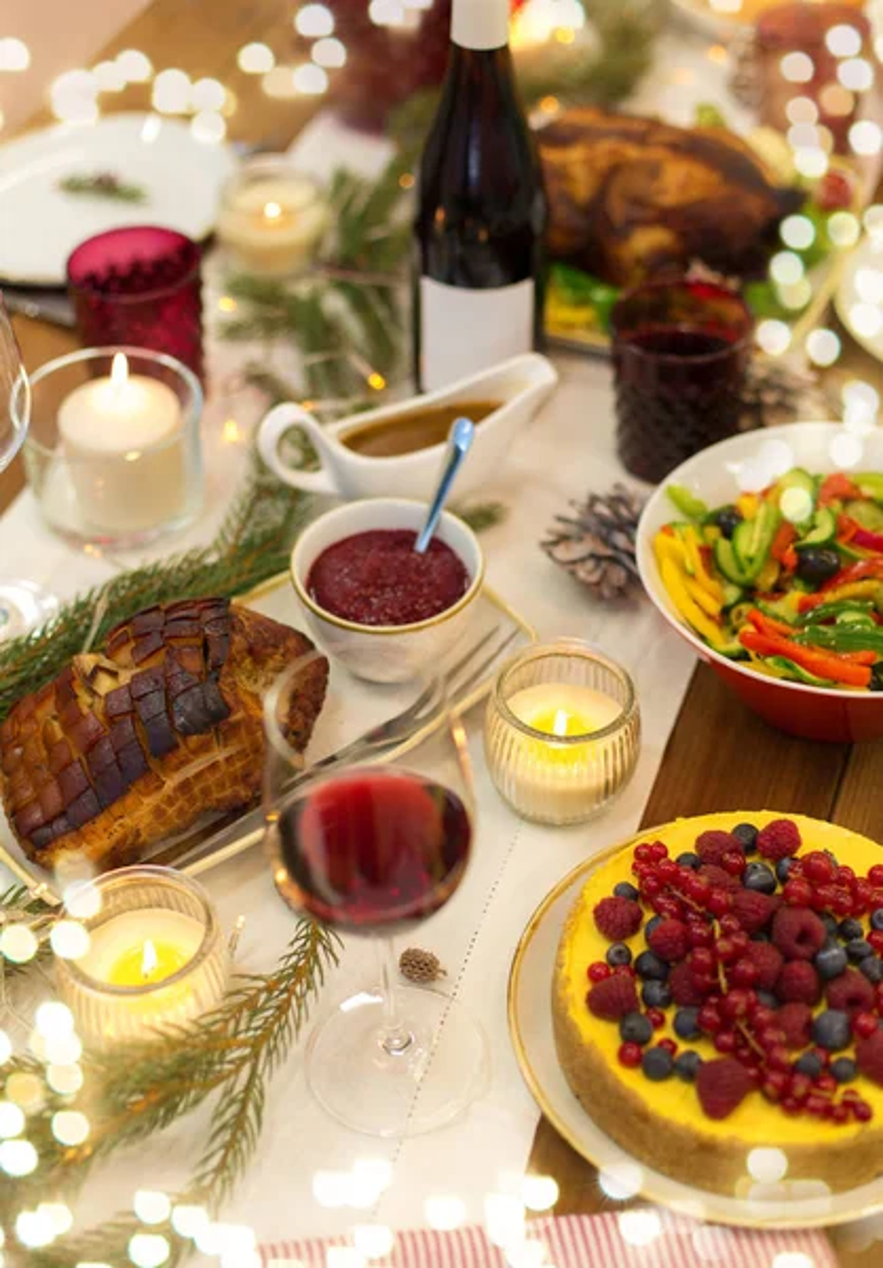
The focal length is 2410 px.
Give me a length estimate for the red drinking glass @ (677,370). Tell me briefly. Best guess, 11.4 centimetres.
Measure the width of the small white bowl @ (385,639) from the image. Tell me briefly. Approximately 9.0 centimetres.
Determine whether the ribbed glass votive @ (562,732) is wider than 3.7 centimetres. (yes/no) Yes
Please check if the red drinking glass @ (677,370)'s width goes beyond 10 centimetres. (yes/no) No
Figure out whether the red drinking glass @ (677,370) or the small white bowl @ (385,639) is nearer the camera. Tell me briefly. Going with the small white bowl.
